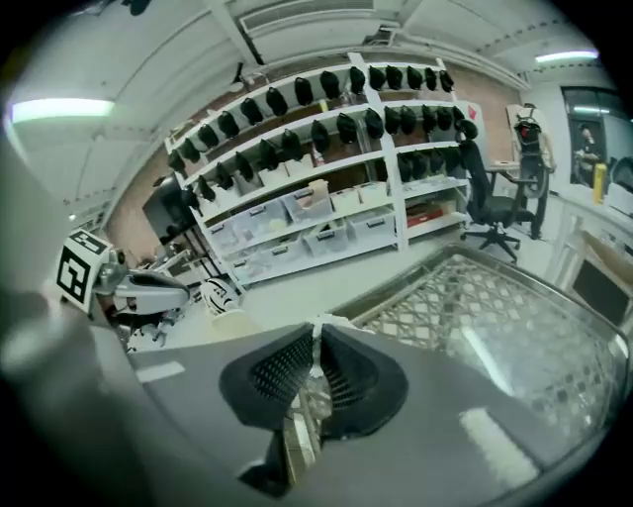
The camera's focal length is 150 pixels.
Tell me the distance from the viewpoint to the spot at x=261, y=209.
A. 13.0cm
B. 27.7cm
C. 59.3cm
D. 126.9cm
D.
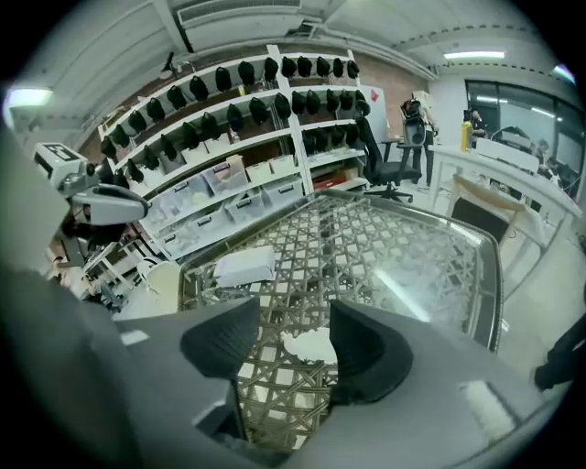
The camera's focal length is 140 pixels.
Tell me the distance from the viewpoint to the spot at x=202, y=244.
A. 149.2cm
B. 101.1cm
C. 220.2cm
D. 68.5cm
A.
